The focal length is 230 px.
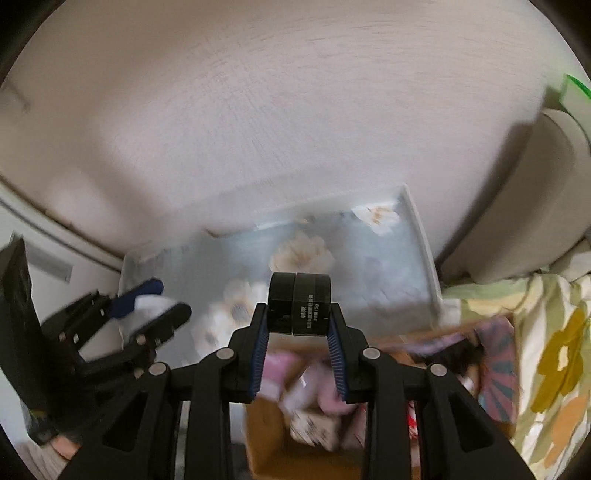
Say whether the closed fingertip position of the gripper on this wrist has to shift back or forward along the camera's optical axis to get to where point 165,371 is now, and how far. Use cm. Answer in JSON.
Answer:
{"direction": "back", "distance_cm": 6.6}

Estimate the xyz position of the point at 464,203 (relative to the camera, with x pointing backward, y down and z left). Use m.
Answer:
(-0.316, -0.087, -0.302)

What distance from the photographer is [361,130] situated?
22.7 centimetres

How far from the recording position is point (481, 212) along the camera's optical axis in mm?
331

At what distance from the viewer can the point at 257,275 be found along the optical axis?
32.5 cm

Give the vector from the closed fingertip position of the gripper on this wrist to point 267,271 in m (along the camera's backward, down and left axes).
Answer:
(-0.193, -0.008, 0.041)

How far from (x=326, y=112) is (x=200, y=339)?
359 mm

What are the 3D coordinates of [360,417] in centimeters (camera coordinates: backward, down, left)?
(-20.2, 19.0, -7.5)

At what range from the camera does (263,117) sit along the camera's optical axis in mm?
219

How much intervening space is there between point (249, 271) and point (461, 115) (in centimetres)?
35.8

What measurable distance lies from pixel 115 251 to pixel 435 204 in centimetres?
82.0

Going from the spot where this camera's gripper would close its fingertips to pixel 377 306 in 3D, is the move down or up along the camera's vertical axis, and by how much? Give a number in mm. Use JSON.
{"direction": "down", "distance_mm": 30}

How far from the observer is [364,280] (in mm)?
276

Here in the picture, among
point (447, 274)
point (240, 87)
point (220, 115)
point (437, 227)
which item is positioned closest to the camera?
point (240, 87)

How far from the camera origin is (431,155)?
0.793ft

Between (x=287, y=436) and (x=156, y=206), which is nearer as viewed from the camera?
(x=287, y=436)

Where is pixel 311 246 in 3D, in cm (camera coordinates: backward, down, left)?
(-31.6, -0.8, -2.3)

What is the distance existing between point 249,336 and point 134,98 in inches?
11.51

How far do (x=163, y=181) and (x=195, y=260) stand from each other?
14.9 centimetres

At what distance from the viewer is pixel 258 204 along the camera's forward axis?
0.357 meters

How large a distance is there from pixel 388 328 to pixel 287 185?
23.7 centimetres

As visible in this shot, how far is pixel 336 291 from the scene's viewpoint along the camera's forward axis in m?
0.282

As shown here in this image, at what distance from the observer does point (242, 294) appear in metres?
0.321

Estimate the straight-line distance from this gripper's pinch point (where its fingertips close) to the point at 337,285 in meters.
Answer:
0.164

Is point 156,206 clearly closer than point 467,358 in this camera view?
No

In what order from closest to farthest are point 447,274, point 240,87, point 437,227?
point 240,87 → point 437,227 → point 447,274

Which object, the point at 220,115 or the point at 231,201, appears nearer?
the point at 220,115
